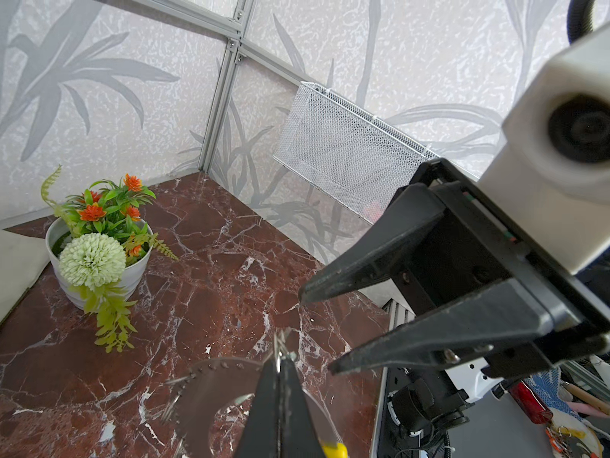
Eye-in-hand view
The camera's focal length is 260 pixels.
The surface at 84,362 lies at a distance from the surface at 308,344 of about 14.9 inches.
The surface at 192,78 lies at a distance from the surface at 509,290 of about 30.0 inches.
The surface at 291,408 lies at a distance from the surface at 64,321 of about 18.2 inches.
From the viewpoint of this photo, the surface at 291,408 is 2.7 inches away.
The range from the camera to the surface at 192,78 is 25.4 inches.
